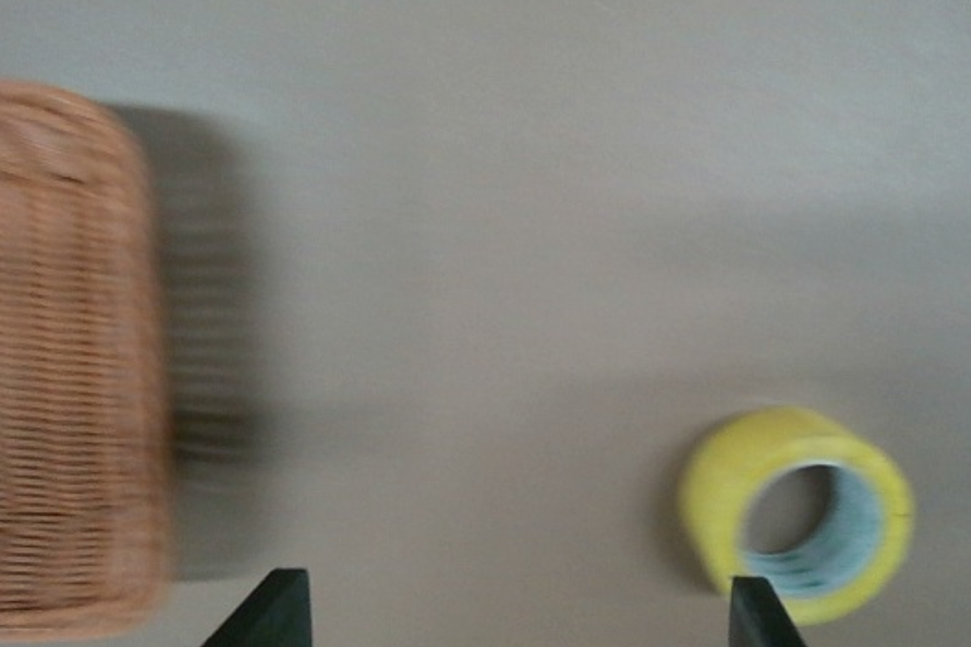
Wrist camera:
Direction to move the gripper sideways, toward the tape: right.
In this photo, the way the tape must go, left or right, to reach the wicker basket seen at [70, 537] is left.
